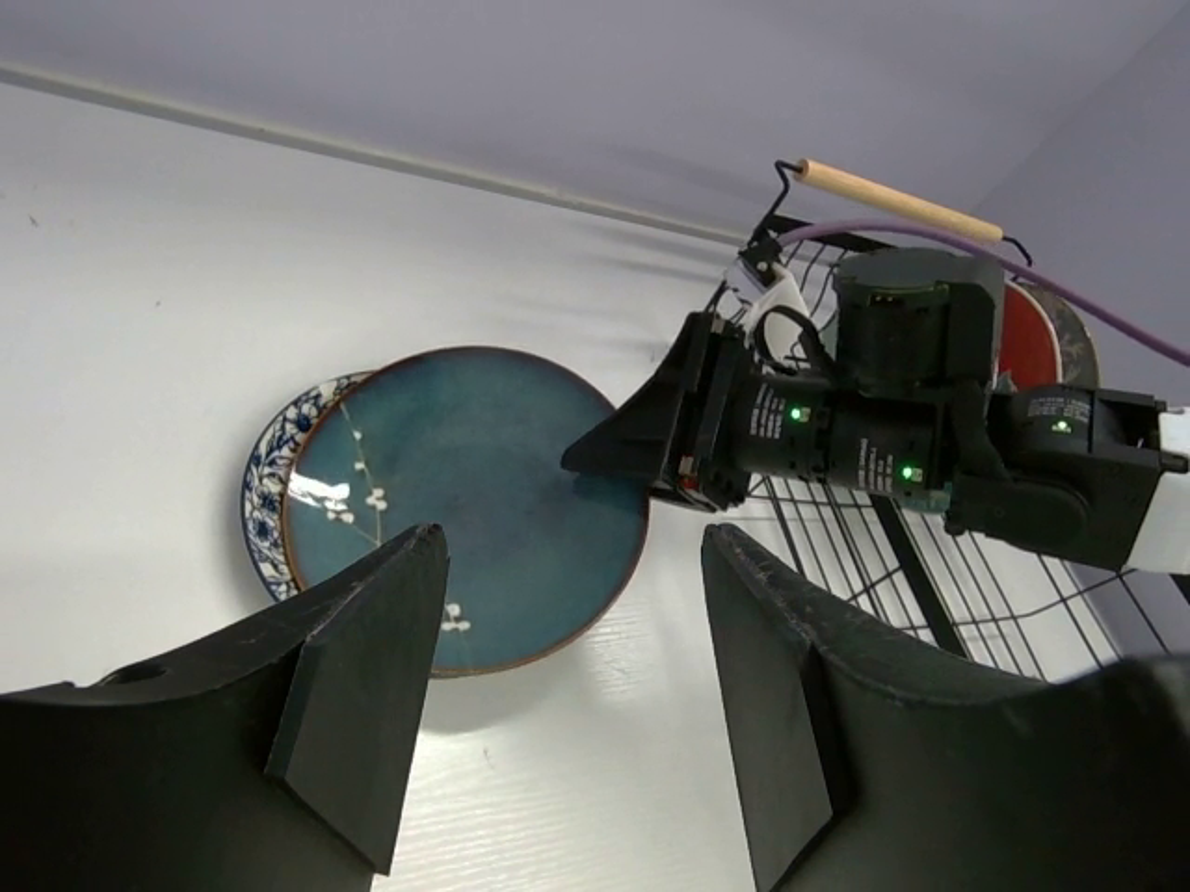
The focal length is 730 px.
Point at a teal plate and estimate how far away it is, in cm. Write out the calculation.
Position in the image: (452, 437)
Edges: (329, 409), (615, 597)
Size in pixels = sqrt((615 - 329)^2 + (597 - 409)^2) = 342 px
Physical size: about 20.8 cm
Depth = focal length * physical size / size in pixels = 730 * 20.8 / 342 = 44.4 cm
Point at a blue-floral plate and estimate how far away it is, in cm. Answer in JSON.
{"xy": [270, 459], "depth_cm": 41.2}
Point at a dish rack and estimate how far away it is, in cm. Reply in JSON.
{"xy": [1018, 612], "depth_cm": 69.5}
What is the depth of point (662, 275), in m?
0.742
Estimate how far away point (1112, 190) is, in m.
0.792
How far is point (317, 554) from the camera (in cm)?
39.8
